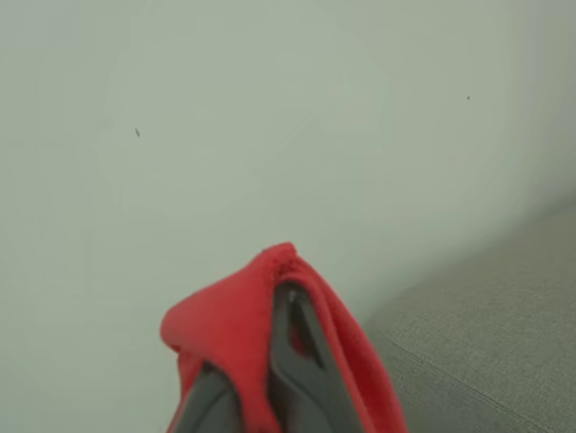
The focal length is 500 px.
Give me the range from the camera to the spot at (133, 315). Report lengths in mm. Just the number.
Answer:
592
Tell me if the spot at (35, 406) is nearer to the camera than 800 mm. (Y/N)
Answer:
Y
Depth estimate for the spot at (142, 32), please. Report lengths in mm. Just the number.
Answer:
537
Given the spot at (52, 124) and the spot at (429, 68), return the one closer to the camera.
Answer:
spot at (52, 124)
Tell me the distance from the viewpoint to the spot at (21, 334). Report lengths in mm. Just the number.
Answer:
516
So how far away from us is the spot at (569, 105) in this picture in mm? Just the number.
Answer:
1048
